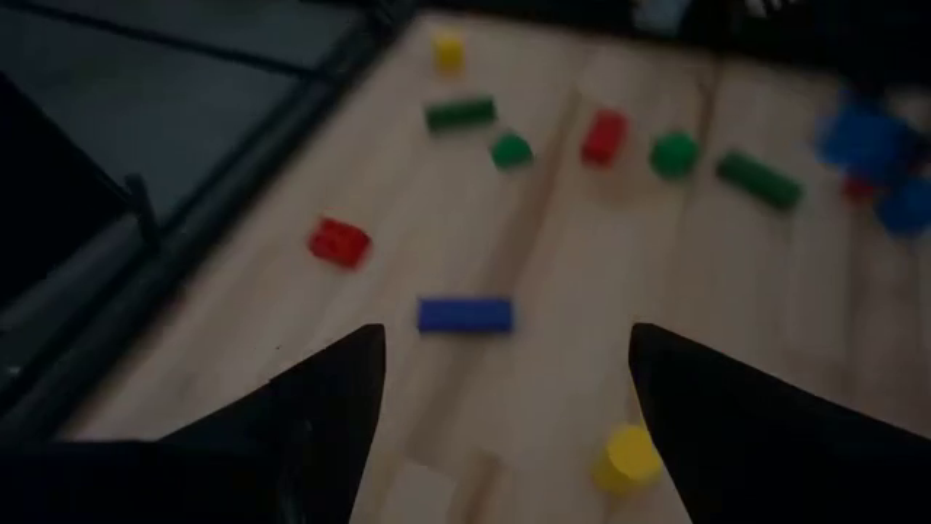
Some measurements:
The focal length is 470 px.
Rotate this image 180 degrees: would the yellow block at (629, 466) then appear lower than the green bar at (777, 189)?
No

Zoomed in at the bottom of this image and scrolling up, which of the green bar or the yellow block at (629, 466) comes into view first?
The yellow block

Which would a lidar pulse from the camera bounce back from sooner: the yellow block at (629, 466) or the red block at (338, 242)?
The yellow block

Suppose the photo fades out column by column, beginning on the left. Is the yellow block at (629, 466) gone before the middle of the picture?
No

If the gripper were directly over the red block at (338, 242) but should be over the green bar, which way should it shift to correct the error, left or right?
Right

If this scene were split into depth-ordered layers for compositing, would the layer for the yellow block at (629, 466) sit below the layer for the green bar?
No

